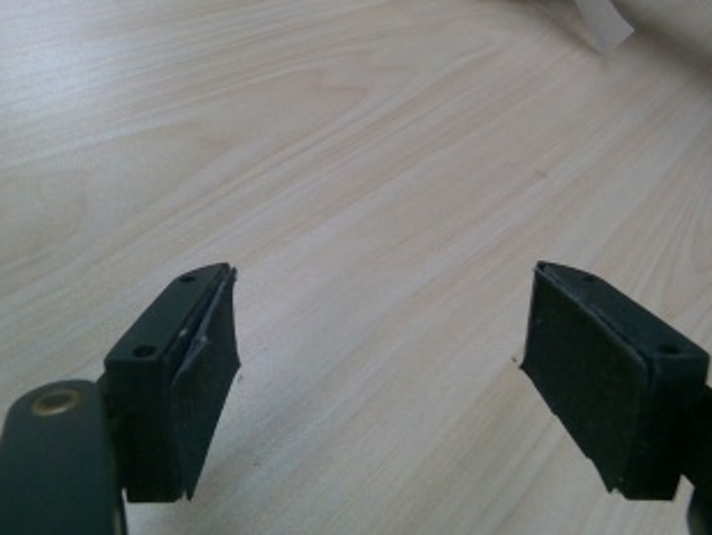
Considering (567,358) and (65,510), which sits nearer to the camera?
(65,510)

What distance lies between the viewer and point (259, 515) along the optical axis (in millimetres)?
129

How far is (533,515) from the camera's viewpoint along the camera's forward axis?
150 millimetres

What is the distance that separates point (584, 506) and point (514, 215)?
0.117m

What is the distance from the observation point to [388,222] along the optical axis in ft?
0.653

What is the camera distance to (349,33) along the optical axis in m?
0.268

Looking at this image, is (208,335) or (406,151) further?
(406,151)

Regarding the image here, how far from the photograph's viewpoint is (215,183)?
185 millimetres

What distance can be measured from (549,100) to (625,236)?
0.315 ft

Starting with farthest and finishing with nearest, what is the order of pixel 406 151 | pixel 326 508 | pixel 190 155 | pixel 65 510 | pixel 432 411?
pixel 406 151
pixel 190 155
pixel 432 411
pixel 326 508
pixel 65 510

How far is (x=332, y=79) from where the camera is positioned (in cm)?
24.2

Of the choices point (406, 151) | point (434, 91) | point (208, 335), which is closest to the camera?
point (208, 335)

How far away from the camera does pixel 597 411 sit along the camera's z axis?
80 mm

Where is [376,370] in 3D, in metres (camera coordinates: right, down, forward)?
(0.007, 0.033, 0.162)

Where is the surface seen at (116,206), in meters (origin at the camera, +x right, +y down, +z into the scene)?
(-0.082, -0.021, 0.168)

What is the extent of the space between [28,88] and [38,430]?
0.580 ft

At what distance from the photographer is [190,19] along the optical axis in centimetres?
23.7

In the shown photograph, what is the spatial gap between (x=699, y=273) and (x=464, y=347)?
136 mm

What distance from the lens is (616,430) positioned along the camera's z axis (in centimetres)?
7.6

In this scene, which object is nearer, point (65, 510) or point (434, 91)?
point (65, 510)

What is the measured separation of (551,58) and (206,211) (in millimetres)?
249

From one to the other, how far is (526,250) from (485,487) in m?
0.101

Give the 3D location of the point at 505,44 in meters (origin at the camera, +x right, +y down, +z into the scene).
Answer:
(0.092, -0.137, 0.310)
